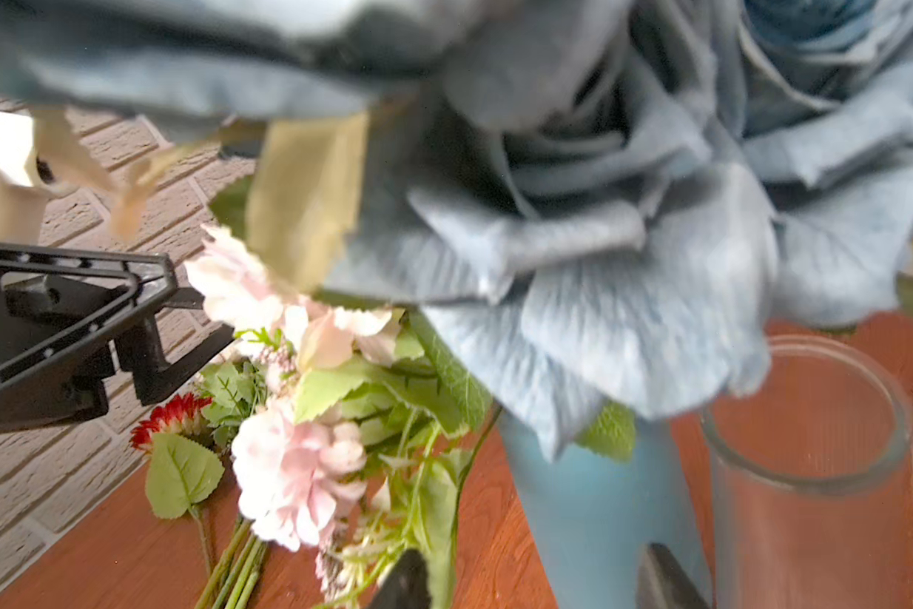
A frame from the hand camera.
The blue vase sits 13.3 cm from the gripper's fingertips.
